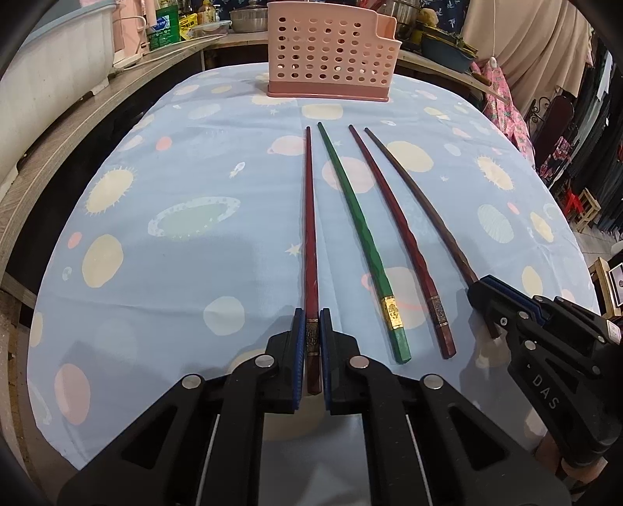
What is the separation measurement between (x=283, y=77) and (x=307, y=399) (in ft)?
1.152

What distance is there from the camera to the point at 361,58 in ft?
0.789

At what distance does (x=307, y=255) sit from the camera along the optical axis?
0.149 meters

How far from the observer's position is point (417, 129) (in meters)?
0.258

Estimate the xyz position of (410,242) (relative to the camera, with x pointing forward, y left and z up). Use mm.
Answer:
(158, -69, 7)

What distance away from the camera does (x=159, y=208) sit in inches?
6.42

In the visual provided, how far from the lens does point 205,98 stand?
0.278 m

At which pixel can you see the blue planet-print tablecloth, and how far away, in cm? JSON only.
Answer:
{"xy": [164, 273], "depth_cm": 13.6}

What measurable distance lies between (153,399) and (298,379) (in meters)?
0.096

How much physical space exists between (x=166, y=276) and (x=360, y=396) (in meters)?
0.134

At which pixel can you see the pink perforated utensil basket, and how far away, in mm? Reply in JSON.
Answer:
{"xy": [331, 55], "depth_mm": 234}

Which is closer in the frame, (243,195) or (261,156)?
(243,195)

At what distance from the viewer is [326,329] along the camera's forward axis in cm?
10.1

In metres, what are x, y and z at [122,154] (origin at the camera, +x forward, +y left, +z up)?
(0.203, 0.230, 0.119)

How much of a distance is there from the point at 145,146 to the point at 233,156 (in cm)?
12.8

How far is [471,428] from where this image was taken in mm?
41

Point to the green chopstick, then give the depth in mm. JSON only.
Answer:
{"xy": [360, 234], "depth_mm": 161}

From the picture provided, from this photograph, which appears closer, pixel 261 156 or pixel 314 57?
pixel 261 156

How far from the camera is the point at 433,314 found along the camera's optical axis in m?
0.132
